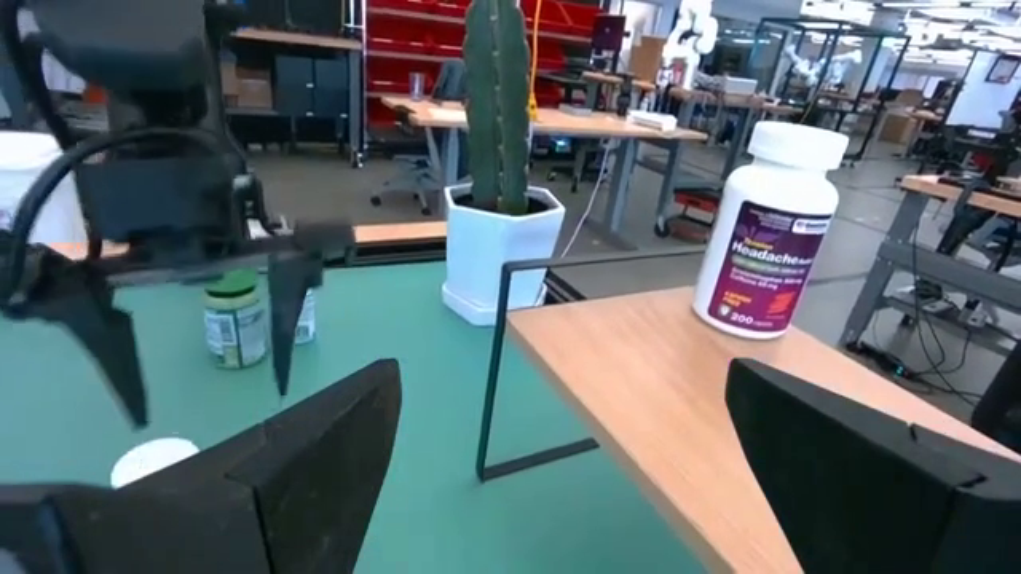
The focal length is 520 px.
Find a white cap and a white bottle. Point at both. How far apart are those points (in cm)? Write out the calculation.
White cap: at (800, 145), depth ~ 28.8 cm
White bottle: at (777, 206), depth ~ 29.5 cm
Offset in the image plane ~ 3.4 cm
Depth offset = 29.5 - 28.8 = 0.7 cm
Distance = sqrt(offset in the image plane**2 + depth offset**2) = sqrt(3.4**2 + 0.7**2) = 3.5 cm
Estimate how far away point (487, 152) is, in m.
0.548
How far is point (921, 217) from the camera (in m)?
2.235
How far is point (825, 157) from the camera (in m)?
0.290
